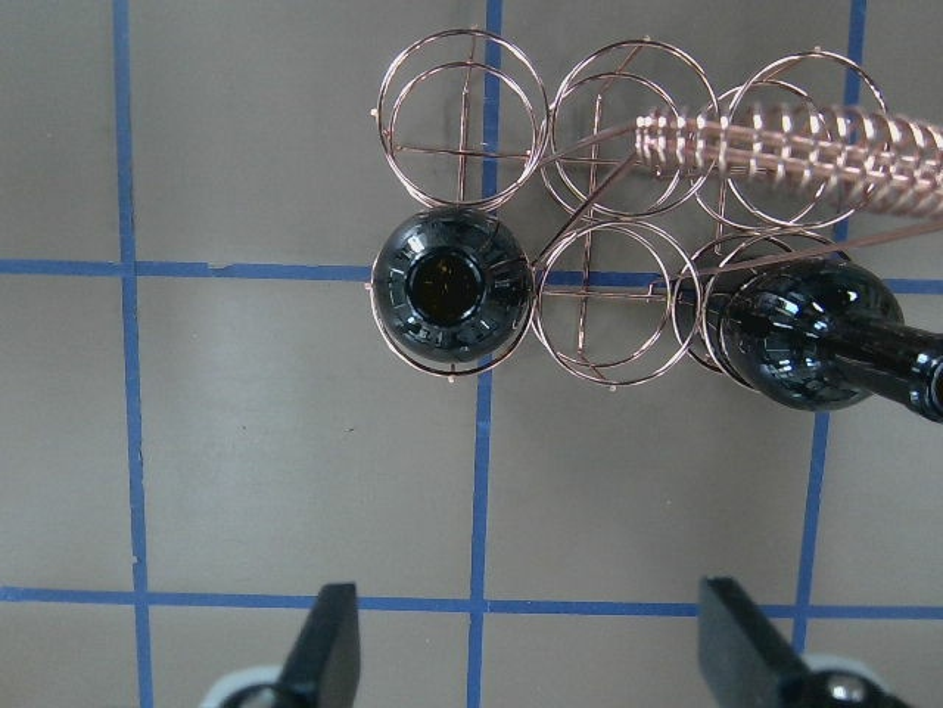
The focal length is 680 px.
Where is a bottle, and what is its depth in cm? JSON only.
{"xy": [453, 279], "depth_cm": 21.1}
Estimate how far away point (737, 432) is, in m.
0.48
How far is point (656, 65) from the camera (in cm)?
44.7
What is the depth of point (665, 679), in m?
0.51
